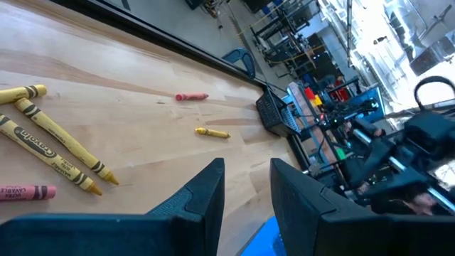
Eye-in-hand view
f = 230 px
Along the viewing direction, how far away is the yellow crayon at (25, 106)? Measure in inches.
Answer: 6.5 inches
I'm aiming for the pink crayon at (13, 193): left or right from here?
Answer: left
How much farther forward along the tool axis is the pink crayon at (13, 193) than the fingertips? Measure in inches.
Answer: 0.7 inches
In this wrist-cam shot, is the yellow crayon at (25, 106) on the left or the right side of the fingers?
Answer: left
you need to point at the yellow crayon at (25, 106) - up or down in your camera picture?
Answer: up
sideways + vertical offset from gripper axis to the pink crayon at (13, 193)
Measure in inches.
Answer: 5.5 inches to the left, then 1.1 inches down
